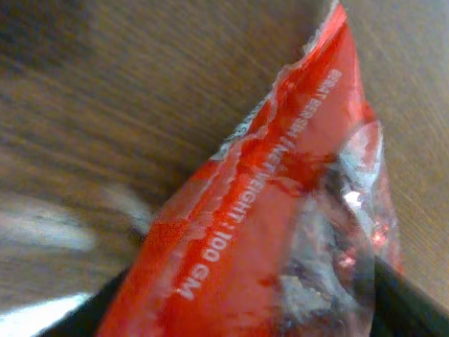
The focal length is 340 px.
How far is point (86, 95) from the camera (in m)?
0.078
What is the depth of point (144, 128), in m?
0.087
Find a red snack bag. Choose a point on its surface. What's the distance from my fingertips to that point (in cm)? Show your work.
Where the fingertips would meet: pixel (252, 269), depth ≈ 9.5 cm
Red snack bag: pixel (272, 228), depth ≈ 6.8 cm
Forward = object depth - fingertip depth = 6.8 - 9.5 = -2.7 cm
Right of the fingertips ≈ 0.4 cm
Down from the fingertips ≈ -1.8 cm
Total distance = √(forward² + right² + down²) = √((-2.7)² + 0.4² + (-1.8)²) = 3.3 cm
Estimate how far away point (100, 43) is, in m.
0.076
